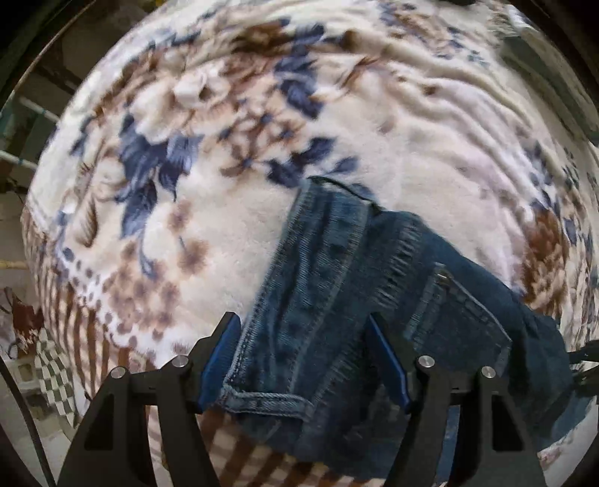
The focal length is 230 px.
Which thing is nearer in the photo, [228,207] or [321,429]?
[321,429]

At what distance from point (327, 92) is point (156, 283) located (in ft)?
0.666

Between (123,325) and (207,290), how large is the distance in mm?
93

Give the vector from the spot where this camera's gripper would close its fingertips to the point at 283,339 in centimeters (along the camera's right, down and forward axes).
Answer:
(-0.9, 1.3, -0.8)

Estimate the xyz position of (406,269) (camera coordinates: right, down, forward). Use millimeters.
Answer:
(59, 8, 117)

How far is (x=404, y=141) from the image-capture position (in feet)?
0.493

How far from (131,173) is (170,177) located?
0.054m

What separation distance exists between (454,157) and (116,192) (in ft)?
1.017

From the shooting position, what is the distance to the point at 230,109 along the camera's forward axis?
157mm

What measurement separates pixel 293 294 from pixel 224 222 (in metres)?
0.071

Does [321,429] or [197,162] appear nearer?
[321,429]

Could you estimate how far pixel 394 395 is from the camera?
6.9 cm

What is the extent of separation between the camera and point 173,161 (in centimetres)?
15.9

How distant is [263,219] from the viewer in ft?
0.486

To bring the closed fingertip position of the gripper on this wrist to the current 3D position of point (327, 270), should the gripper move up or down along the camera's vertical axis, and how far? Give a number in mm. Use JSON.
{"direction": "up", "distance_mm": 26}

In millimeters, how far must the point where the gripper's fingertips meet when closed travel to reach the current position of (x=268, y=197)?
78

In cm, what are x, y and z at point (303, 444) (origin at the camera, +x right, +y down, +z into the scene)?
(0.2, 12.0, 10.7)

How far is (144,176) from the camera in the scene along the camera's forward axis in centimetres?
16.1

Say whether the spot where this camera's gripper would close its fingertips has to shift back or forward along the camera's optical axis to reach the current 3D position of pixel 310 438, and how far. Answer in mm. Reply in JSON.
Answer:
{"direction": "back", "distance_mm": 23}

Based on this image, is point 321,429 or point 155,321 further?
point 155,321

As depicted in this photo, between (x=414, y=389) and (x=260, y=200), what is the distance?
13.7 cm

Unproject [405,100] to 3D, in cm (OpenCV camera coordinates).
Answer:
(9.3, -13.6, 15.1)

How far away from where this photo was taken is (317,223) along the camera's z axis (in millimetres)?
128

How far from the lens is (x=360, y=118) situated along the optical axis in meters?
0.150

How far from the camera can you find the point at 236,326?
10.8 cm
